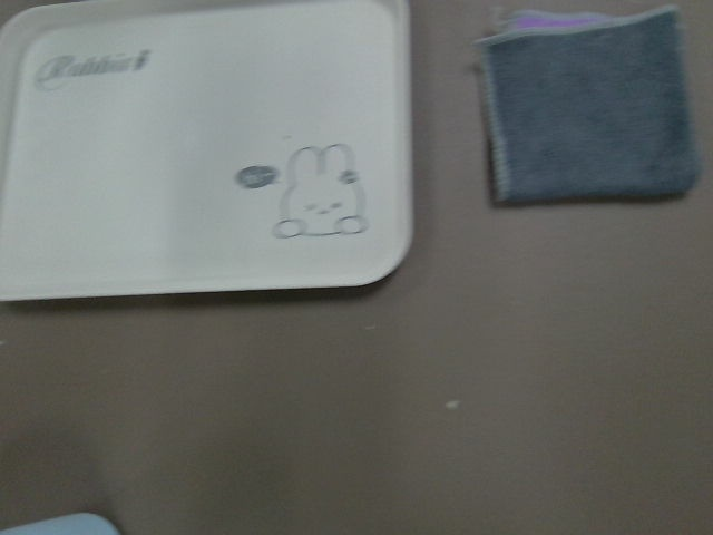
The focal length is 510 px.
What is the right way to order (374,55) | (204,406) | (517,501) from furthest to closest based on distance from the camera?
(374,55) > (204,406) > (517,501)

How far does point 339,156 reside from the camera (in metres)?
0.346

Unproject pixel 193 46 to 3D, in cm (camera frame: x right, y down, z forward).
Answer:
(-11.8, -15.8, 36.9)

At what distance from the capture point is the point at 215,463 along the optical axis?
1.065ft

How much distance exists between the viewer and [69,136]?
368 mm

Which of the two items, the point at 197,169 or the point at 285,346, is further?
the point at 197,169

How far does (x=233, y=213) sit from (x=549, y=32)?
0.790ft

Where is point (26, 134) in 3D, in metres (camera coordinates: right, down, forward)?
(-0.240, -0.095, 0.371)

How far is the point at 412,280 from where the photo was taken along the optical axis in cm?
33.0

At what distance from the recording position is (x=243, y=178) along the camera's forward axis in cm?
35.0

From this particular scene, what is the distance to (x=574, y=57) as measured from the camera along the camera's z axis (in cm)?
33.4

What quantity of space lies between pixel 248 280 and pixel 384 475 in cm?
14.9

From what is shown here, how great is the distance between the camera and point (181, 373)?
1.100 feet

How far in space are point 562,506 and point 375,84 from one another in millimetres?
290

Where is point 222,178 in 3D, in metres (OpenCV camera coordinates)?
(-0.093, -0.059, 0.352)

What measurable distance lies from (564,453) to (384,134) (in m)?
0.229

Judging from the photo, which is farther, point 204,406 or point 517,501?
point 204,406

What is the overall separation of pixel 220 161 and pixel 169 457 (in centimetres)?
19.7

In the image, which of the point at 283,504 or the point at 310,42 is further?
the point at 310,42

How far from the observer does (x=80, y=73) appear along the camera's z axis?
37.5 cm

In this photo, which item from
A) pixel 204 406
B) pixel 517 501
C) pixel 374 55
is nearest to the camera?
pixel 517 501

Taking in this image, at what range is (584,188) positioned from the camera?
0.321 metres

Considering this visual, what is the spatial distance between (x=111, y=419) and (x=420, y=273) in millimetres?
222
